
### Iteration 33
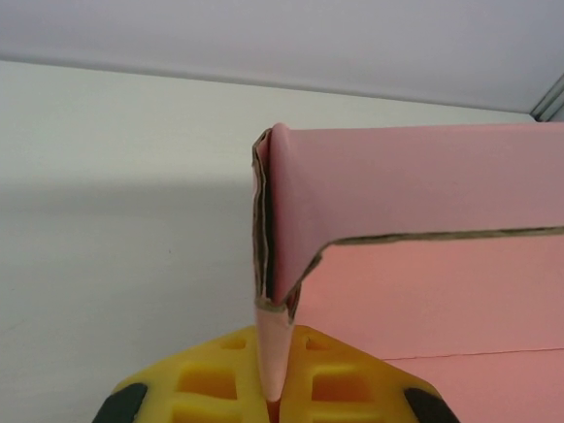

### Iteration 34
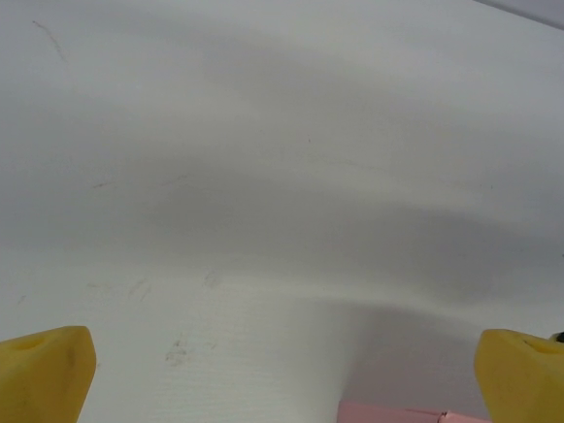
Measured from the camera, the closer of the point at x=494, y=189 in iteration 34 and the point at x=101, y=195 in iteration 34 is the point at x=101, y=195 in iteration 34.
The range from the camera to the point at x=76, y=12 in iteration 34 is 11.8 inches.
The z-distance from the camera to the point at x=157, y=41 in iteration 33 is 18.2 inches.
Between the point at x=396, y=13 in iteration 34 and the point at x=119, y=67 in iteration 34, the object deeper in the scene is the point at x=396, y=13 in iteration 34.
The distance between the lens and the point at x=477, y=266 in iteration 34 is 13.1 inches.
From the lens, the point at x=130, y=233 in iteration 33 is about 11.9 inches away.
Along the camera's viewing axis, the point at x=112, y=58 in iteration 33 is 18.1 inches out.
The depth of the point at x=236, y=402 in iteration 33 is 2.4 inches.
